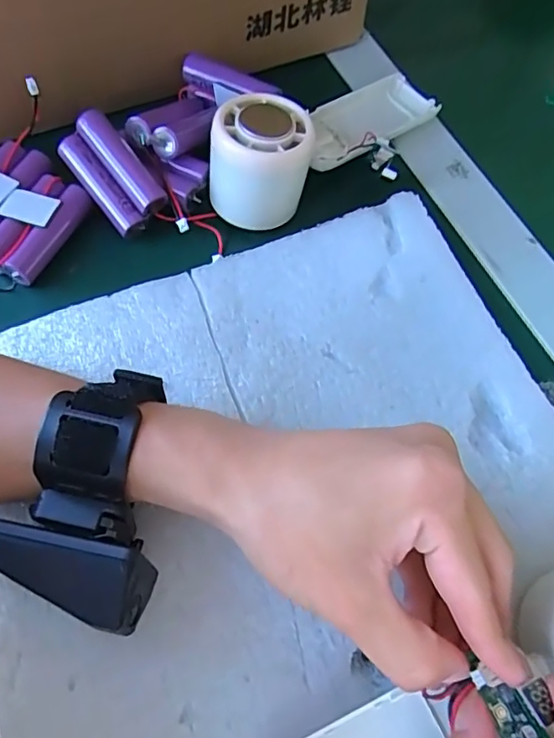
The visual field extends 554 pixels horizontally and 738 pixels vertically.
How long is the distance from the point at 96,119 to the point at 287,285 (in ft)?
0.474

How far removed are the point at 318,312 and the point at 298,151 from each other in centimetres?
8.6

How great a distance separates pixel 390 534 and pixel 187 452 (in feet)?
0.246

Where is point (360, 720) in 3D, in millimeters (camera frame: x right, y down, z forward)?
(31, 130, 210)

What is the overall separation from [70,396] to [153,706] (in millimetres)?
126

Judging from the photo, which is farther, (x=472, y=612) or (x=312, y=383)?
(x=312, y=383)

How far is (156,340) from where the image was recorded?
288 millimetres

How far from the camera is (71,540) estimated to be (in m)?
0.209

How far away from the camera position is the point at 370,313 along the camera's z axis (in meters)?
0.304

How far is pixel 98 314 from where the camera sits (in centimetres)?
29.7

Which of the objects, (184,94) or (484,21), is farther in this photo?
(484,21)

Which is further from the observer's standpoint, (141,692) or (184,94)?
(184,94)

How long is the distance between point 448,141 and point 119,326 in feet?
0.825

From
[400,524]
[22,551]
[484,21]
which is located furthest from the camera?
[484,21]

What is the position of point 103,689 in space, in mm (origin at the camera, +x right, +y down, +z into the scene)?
(-68, 126, 219)

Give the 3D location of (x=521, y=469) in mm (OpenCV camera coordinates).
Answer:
(115, 47, 271)

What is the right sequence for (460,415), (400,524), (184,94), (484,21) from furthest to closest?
1. (484,21)
2. (184,94)
3. (460,415)
4. (400,524)

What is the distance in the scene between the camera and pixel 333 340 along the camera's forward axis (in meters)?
0.297

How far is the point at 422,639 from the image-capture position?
0.182m

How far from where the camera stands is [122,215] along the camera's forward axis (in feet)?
1.046

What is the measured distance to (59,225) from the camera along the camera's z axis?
317 mm

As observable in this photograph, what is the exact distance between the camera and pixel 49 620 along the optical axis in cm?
22.8
